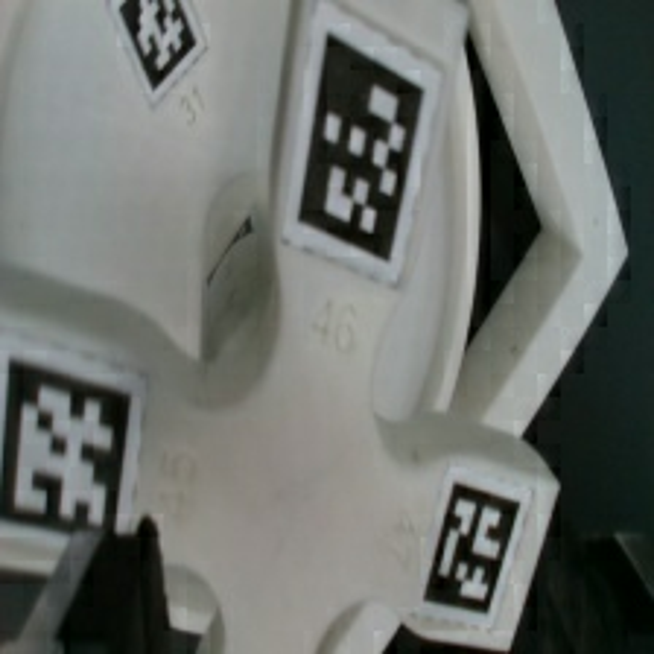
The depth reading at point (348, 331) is 96 mm.
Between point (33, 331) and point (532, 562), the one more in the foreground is point (33, 331).
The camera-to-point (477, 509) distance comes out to 114 mm.
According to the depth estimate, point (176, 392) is 91 mm from the camera.
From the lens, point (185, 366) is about 95 mm away.
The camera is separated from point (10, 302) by 80 mm.
